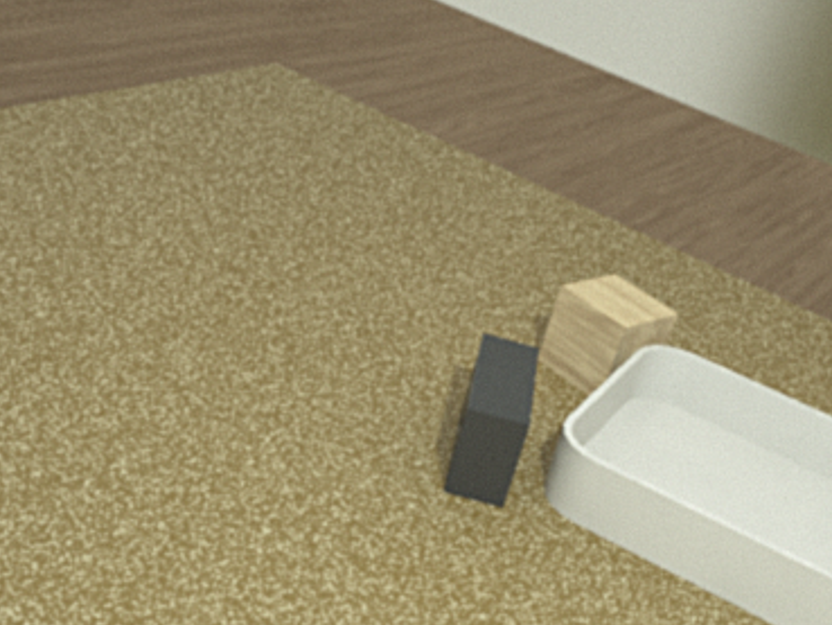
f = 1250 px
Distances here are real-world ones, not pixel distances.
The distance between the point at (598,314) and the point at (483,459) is 184 mm.
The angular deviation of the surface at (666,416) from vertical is 89 degrees.
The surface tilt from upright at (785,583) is 0 degrees.
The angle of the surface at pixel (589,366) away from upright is 0 degrees.
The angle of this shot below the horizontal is 26 degrees.
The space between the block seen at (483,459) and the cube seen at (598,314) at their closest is 82 mm.
